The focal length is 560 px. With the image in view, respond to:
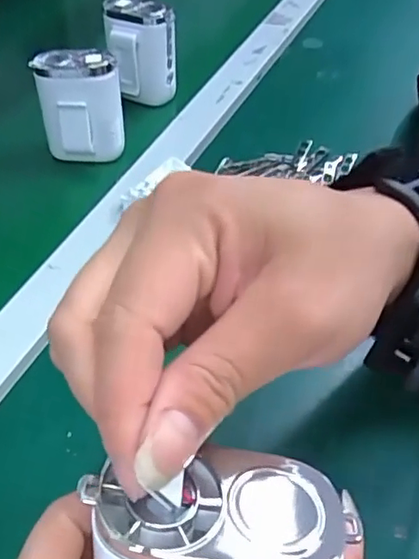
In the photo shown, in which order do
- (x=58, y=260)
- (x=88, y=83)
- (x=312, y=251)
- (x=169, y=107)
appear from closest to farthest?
(x=312, y=251), (x=58, y=260), (x=88, y=83), (x=169, y=107)

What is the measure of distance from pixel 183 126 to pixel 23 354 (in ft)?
0.966

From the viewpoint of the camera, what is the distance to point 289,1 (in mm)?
734

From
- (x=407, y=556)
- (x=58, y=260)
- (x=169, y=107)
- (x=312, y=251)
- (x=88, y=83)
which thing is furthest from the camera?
(x=169, y=107)

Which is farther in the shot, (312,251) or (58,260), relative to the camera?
(58,260)

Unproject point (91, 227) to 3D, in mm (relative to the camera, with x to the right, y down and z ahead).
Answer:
(-92, -39, 429)

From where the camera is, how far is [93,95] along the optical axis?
0.462 meters

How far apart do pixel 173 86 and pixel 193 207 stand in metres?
0.456

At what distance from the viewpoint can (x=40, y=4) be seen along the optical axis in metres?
0.850

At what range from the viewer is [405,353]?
206mm

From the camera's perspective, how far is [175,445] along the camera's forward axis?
0.438 ft

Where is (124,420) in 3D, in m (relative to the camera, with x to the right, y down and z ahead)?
(-0.021, 0.035, 0.134)

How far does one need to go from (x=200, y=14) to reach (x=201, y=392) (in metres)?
1.368

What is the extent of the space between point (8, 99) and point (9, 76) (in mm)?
34

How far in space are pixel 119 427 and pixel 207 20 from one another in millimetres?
1389

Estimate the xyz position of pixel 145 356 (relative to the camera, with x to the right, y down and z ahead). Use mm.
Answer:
(-16, 19, 137)

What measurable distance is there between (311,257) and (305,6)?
66.4 cm

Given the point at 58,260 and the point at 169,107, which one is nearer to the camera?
the point at 58,260

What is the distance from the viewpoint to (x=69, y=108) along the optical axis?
0.464m

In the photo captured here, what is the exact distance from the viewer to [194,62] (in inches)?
57.51

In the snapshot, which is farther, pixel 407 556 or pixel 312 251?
pixel 407 556

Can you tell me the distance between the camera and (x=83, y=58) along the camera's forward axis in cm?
46.4

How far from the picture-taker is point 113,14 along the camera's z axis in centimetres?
54.2
